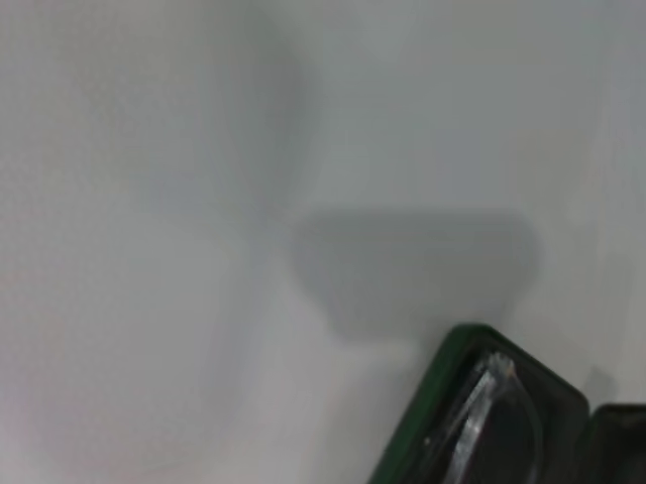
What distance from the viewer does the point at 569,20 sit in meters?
0.271

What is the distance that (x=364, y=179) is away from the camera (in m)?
0.232

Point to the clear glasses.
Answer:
[487, 402]

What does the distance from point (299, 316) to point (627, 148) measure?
0.172 meters

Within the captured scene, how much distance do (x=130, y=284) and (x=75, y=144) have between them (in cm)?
4.8

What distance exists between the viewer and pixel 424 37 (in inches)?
9.61

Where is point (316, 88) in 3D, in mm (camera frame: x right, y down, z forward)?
(-5, -58, 227)

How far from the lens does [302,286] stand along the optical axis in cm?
22.1

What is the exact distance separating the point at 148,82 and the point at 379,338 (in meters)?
0.122

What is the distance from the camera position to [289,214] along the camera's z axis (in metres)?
0.220

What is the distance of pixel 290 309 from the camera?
0.218 meters

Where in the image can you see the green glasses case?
[436, 391]

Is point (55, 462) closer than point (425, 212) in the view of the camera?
Yes

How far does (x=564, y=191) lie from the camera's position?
0.872ft

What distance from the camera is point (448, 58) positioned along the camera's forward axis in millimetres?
248

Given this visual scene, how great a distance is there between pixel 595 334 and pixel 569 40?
5.07 inches

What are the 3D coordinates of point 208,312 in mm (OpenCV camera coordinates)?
(-41, 23, 208)

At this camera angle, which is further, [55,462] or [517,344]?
[517,344]
